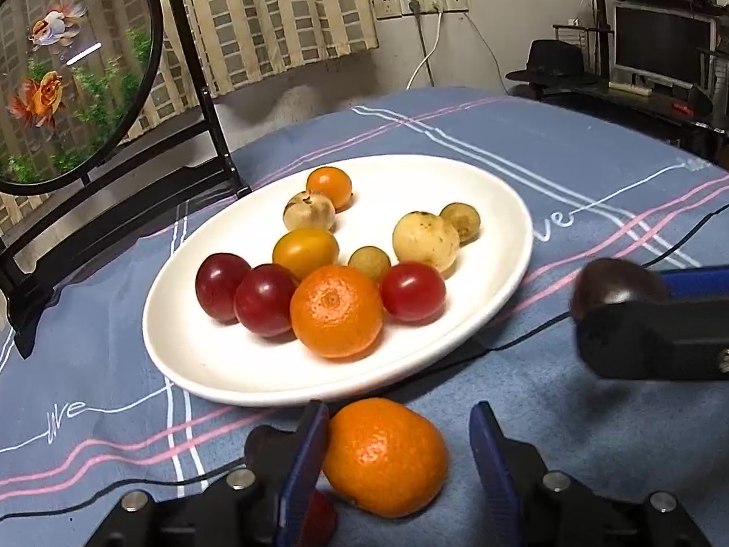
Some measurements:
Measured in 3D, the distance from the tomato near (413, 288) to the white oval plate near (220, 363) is 0.11 metres.
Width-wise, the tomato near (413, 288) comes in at 0.03 metres.
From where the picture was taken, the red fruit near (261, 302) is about 0.18 metres away.
